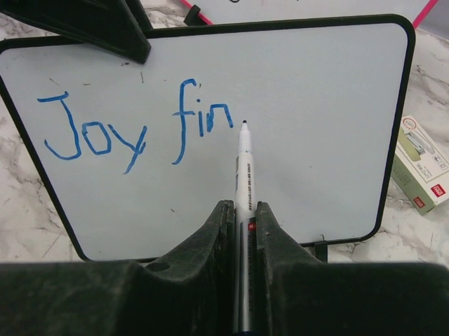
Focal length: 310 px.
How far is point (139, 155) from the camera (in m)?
0.247
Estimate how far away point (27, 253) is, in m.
0.325
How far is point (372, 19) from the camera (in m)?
0.212
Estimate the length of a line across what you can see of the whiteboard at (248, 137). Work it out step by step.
Actual size ≈ 29.8 cm
Edge pixels: (29, 152), (396, 127)
Apparent size = √((396 - 29)² + (152 - 127)²) = 368 px
